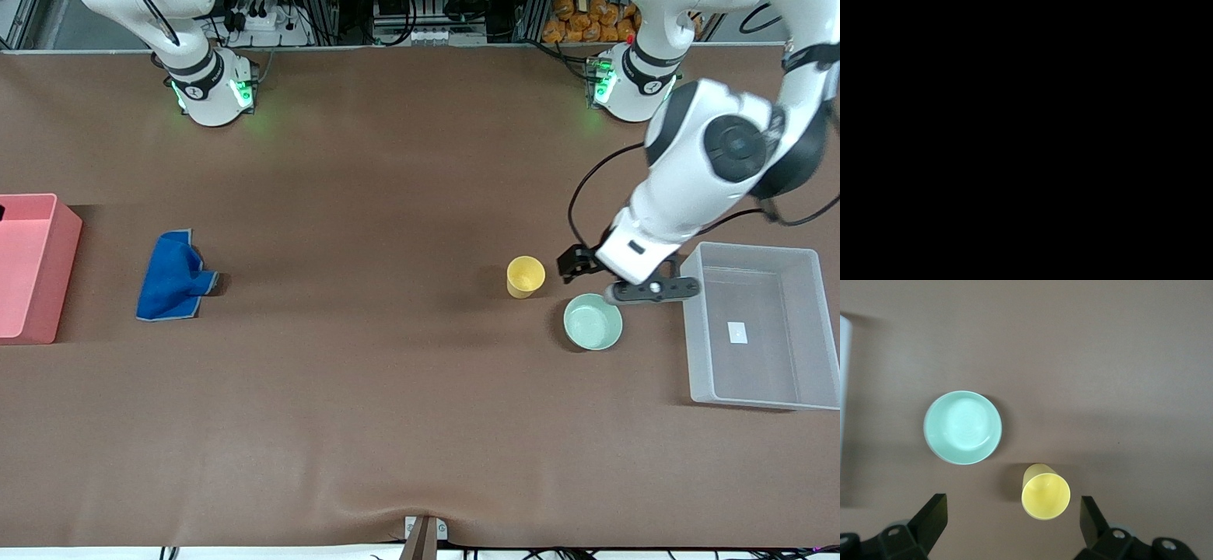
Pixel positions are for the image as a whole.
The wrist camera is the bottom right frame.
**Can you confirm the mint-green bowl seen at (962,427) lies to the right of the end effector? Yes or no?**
No

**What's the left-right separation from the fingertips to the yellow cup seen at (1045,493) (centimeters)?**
right 4.2

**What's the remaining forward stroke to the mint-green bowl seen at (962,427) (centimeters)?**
24.0

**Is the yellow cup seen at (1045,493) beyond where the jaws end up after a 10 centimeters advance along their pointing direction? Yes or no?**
Yes

